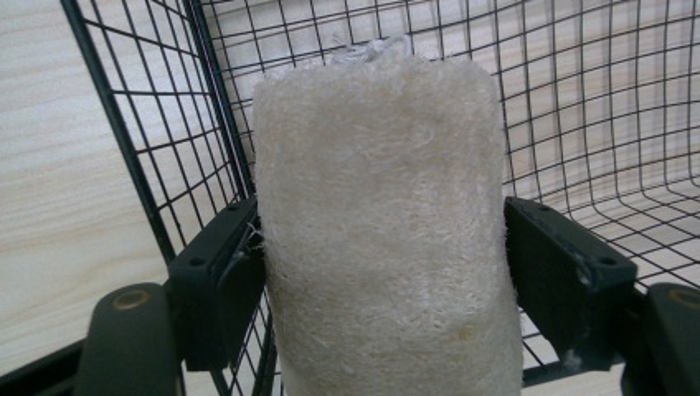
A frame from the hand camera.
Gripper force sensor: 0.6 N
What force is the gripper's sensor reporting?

0.6 N

Figure out whether the spot at x=37, y=159 or the pale loofah sponge seen at x=383, y=223 is nearer the camera.

pale loofah sponge seen at x=383, y=223

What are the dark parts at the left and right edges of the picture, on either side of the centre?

They are the black fingers of a gripper.

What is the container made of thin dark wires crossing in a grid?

It is a black wire mesh basket.

If I'm looking through this camera, how far away is the spot at x=352, y=339 in centimetres? Leave out the unit.

7.5

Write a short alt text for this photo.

A black robotic gripper holds a pale, fuzzy, loofah-like item over a wire basket on a light wood-grain surface.

What's the depth to the spot at x=458, y=294 in centimetres? Leave out the unit.

7.4

